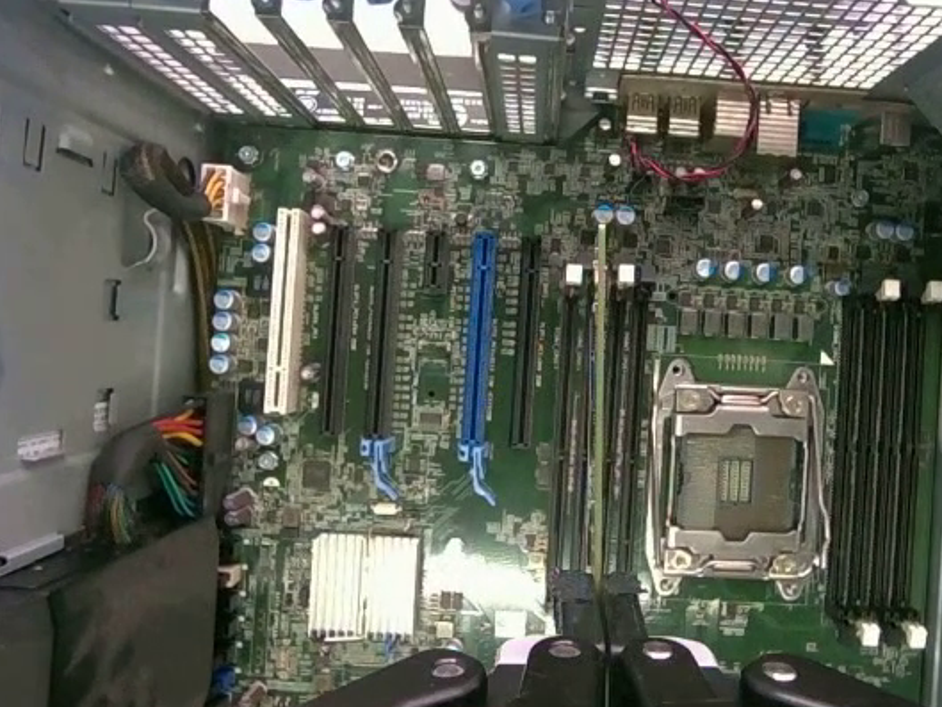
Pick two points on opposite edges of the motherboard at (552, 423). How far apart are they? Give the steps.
Real span: about 30.0 cm
Edges: (241, 425), (930, 421)
Span in the image = sqrt((930 - 241)^2 + (425 - 421)^2) = 689 px
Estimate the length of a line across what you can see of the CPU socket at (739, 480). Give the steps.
Real span: about 8.3 cm
Edges: (736, 578), (742, 387)
Span in the image = sqrt((742 - 736)^2 + (578 - 387)^2) = 191 px
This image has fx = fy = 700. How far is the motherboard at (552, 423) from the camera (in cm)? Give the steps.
Depth = focal length * real span / span in the image = 700 * 30.0 / 689 = 30.5 cm
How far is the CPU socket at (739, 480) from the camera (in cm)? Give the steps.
Depth = focal length * real span / span in the image = 700 * 8.3 / 191 = 30.4 cm
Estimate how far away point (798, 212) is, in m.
0.312
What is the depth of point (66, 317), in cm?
22.0
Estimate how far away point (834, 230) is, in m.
0.313
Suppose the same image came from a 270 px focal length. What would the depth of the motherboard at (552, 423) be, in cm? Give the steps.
Depth = focal length * real span / span in the image = 270 * 30.0 / 689 = 11.8 cm
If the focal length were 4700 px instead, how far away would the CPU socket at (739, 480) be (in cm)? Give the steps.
Depth = focal length * real span / span in the image = 4700 * 8.3 / 191 = 204.2 cm
